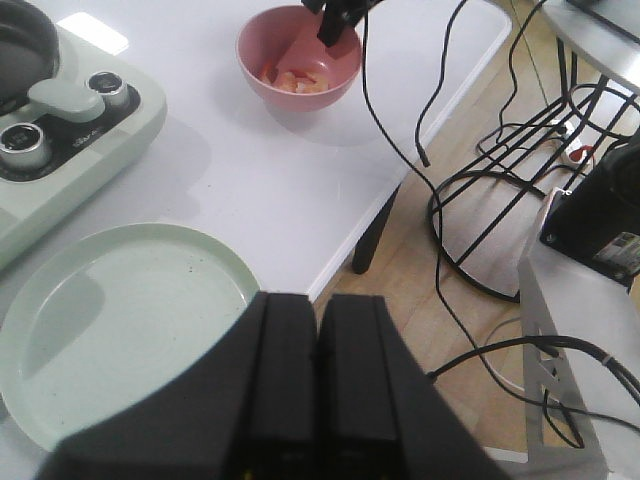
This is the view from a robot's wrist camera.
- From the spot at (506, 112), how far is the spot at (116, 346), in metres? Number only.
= 1.91
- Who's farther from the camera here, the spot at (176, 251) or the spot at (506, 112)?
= spot at (506, 112)
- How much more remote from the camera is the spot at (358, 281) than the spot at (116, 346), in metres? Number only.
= 1.04
